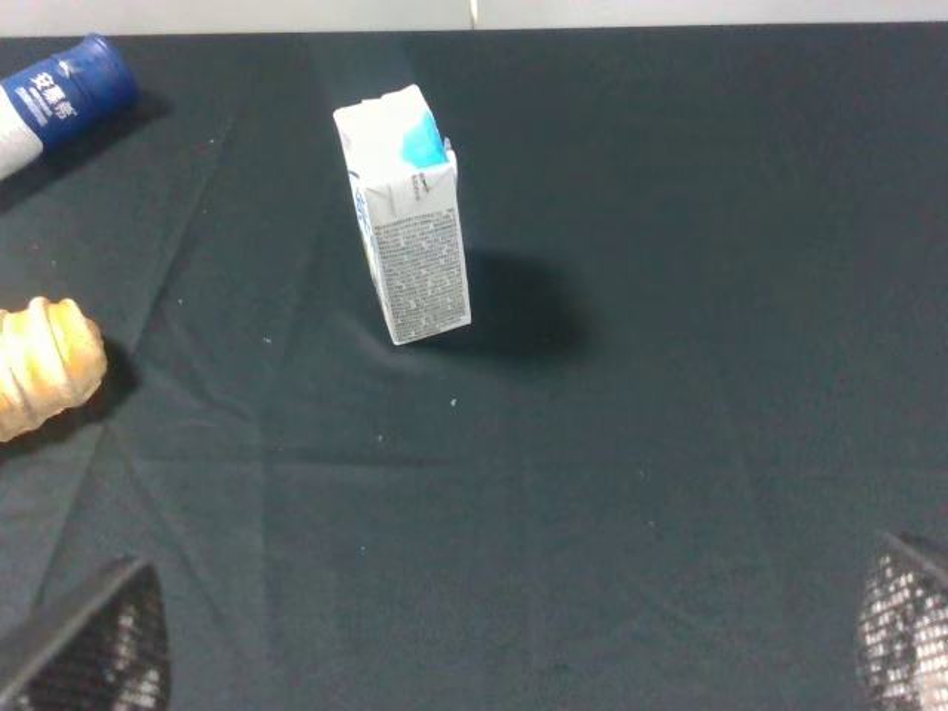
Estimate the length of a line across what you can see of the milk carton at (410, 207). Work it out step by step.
True span ≈ 12.5 cm
Endpoints: (385, 94), (439, 334)
Apparent span = sqrt((439 - 385)^2 + (334 - 94)^2) = 246 px
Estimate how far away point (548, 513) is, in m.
0.412
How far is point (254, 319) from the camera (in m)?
0.495
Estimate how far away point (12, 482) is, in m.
0.438
